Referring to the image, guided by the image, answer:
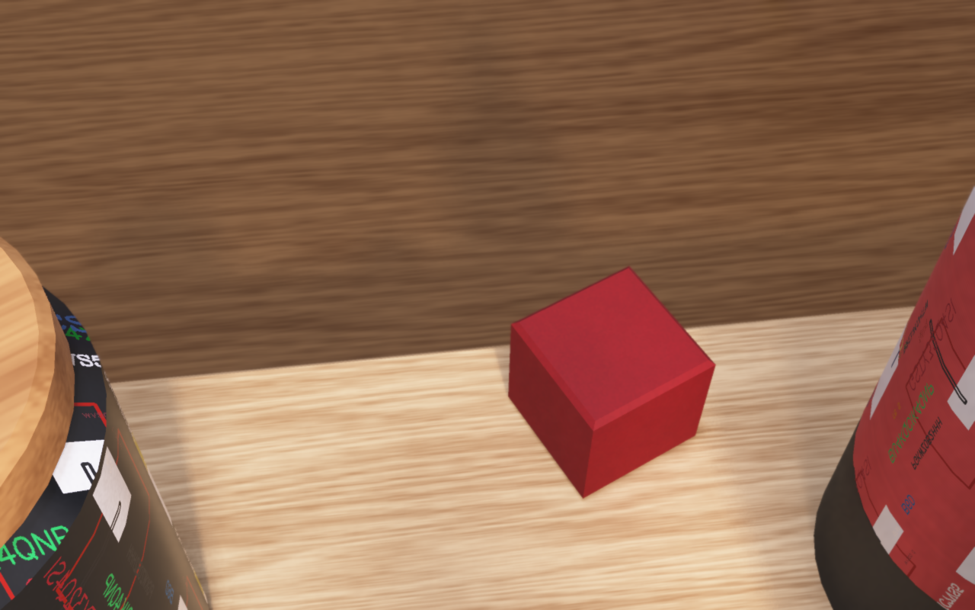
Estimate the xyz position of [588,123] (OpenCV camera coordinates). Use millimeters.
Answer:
(115, -207, 1340)

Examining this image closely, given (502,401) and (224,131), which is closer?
(502,401)

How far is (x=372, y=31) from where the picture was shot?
143.2cm

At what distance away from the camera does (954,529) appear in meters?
0.231

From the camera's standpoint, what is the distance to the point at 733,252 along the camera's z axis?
1226mm

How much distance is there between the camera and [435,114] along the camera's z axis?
4.416ft

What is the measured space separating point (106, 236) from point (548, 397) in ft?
3.372

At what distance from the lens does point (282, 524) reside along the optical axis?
0.994ft

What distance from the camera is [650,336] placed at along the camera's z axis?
0.966 feet

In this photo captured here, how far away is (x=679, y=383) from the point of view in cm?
28.7

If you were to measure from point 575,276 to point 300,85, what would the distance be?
1.371 ft

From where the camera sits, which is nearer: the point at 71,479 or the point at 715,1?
the point at 71,479

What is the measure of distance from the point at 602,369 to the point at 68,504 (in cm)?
14.0

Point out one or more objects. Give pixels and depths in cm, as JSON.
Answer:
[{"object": "block", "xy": [607, 380], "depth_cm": 28.6}]

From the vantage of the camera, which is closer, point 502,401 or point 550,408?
point 550,408

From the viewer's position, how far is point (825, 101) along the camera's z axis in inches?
53.69

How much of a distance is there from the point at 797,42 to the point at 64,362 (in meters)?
1.355

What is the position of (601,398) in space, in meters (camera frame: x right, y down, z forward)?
(0.027, 0.022, 0.283)
